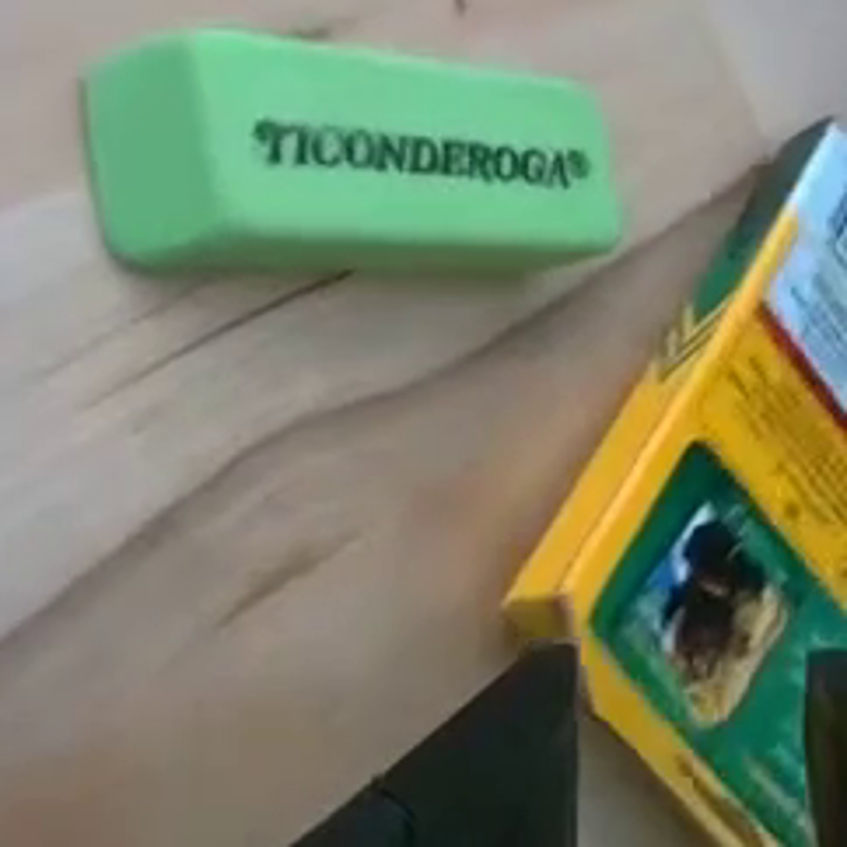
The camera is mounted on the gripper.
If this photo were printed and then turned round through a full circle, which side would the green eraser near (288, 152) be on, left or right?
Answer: left
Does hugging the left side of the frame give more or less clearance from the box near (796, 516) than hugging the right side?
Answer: more
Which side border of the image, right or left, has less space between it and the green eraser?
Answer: left
